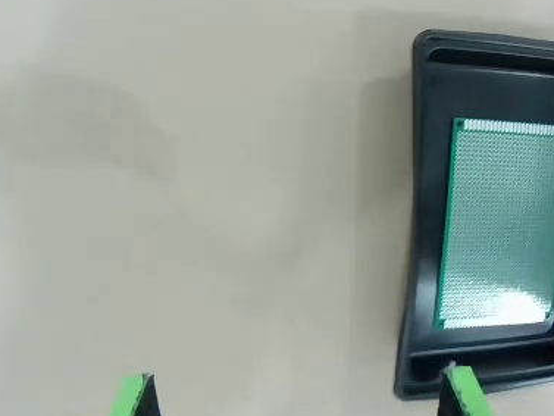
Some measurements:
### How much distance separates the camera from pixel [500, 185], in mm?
279 millimeters

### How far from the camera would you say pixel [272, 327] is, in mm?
286 millimeters

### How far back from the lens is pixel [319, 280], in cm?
28.3 centimeters

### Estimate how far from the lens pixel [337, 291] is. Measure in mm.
285 millimeters

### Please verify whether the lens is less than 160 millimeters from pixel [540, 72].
no

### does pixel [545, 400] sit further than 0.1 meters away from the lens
yes

